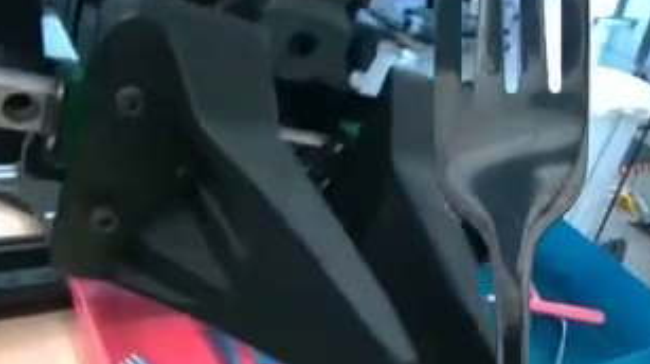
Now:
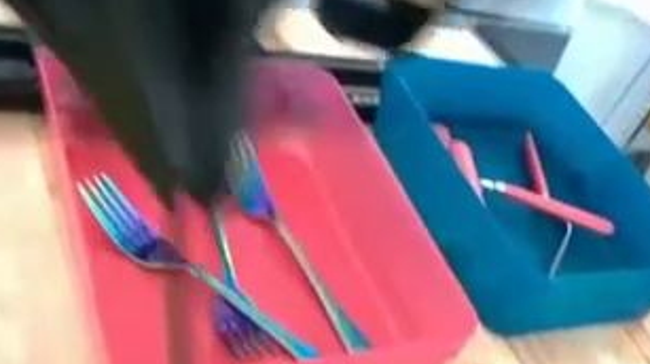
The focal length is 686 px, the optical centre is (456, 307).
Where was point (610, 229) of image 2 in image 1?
[602, 318]
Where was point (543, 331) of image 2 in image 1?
out of view
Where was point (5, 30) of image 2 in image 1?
[27, 241]
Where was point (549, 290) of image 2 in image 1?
out of view
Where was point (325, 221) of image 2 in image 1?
hidden
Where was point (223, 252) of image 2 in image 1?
out of view
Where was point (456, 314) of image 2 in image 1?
out of view
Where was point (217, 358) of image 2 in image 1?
out of view
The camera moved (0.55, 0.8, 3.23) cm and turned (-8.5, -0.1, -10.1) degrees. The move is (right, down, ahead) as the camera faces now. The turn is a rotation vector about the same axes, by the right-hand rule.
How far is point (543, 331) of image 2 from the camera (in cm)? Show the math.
In image 1: out of view, so can't triangulate
Estimated depth: about 49.5 cm
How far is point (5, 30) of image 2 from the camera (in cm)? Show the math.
In image 1: (27, 241)
Lens distortion: small
Without the rotation = (27, 241) rotated by (8.5, 0.1, 10.1) degrees = (42, 59)
Parallax in x = 42 - 5 = 37 px
Pixels from centre = 42 - 456 = -414 px
Depth = (focal length * move right - pixels from centre * move ahead) / parallax = (686 * 0.55 - (-414) * 3.23) / 37 = (377.3 - (-1337.22)) / 37 = 1714.52 / 37 = 46.3 cm
